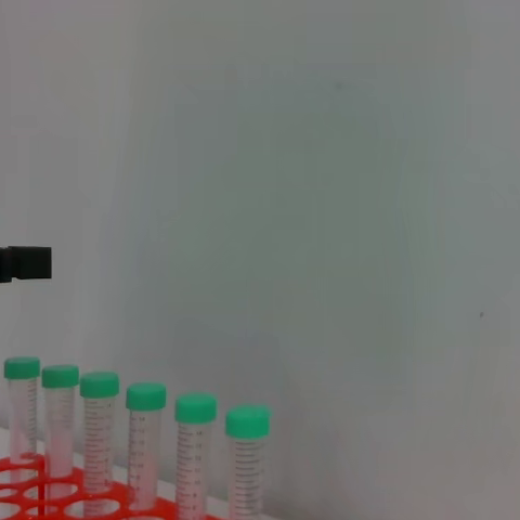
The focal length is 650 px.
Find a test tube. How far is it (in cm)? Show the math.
Location: (196, 408)
Edge pixels: (177, 456), (208, 456)
Apparent span = 208 - 177 = 31 px
Actual span ≈ 1.5 cm
Distance = focal length · actual span / apparent span = 650 · 1.5 / 31 = 31.5 cm
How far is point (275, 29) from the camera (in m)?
0.473
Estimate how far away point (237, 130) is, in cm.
48.8
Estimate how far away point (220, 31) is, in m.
0.498
